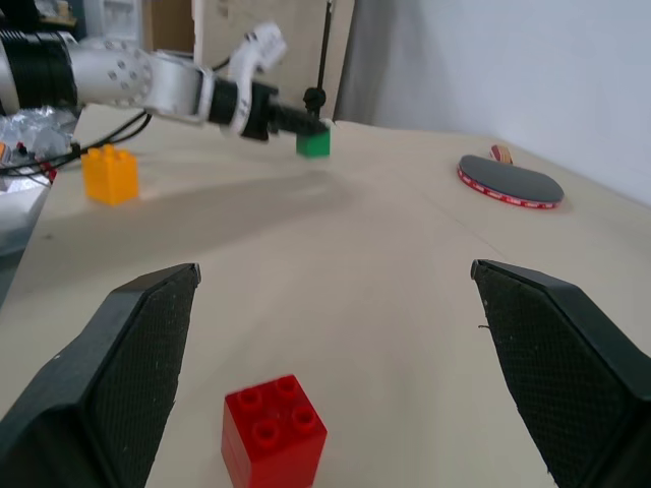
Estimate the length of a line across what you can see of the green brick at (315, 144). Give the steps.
Actual size ~ 4.5 cm
Endpoints: (296, 146), (330, 143)
Size in pixels = sqrt((330 - 296)**2 + (146 - 143)**2) = 34 px
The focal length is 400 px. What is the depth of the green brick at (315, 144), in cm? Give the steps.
Distance = focal length * actual size / size in pixels = 400 * 4.5 / 34 = 52.9 cm
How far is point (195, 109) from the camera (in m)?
0.37
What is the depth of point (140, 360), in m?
0.07
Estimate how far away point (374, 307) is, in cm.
28.1
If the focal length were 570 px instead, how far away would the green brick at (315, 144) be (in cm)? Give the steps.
Distance = focal length * actual size / size in pixels = 570 * 4.5 / 34 = 75.4 cm
